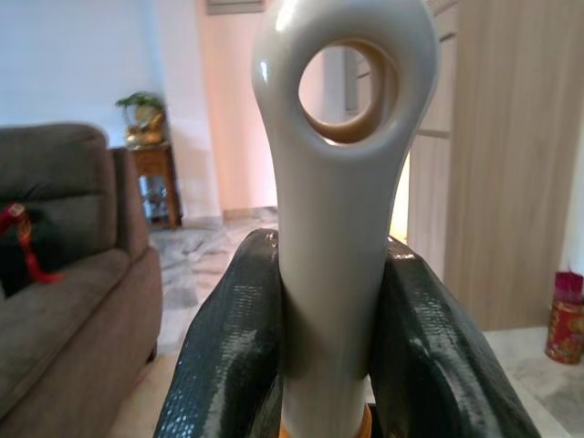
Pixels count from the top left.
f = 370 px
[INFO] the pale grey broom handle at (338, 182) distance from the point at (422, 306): 2.6 cm
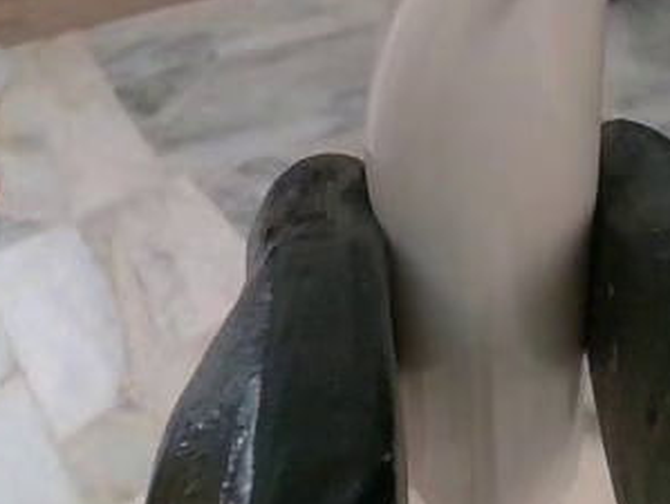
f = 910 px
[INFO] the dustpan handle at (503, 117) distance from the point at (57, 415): 101.2 cm
